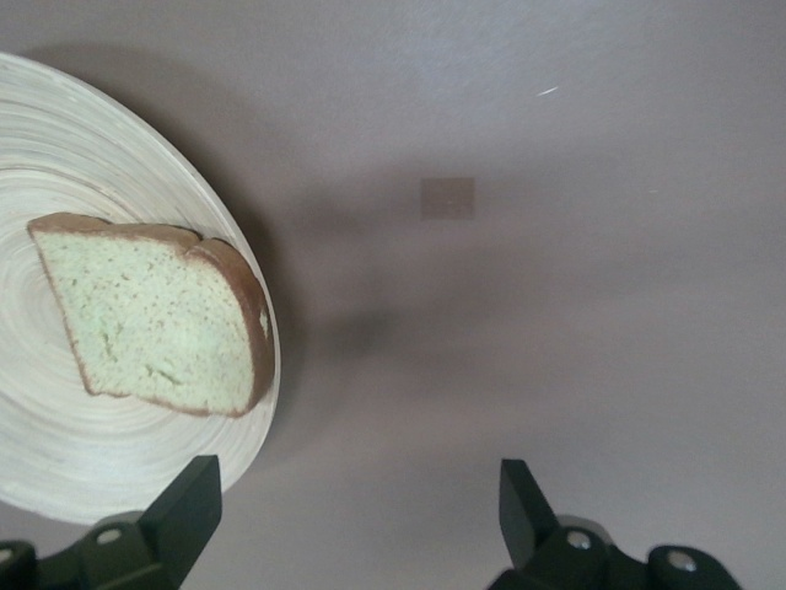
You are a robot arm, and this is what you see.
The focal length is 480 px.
Q: Measuring x from the photo's centre, increasing to the right, is the plate at (82, 457)'s horizontal error negative or positive?
A. positive B. negative
A: B
Q: Swinging the camera left or right: which one points it more at the plate at (82, 457)?
A. left B. right
A: A
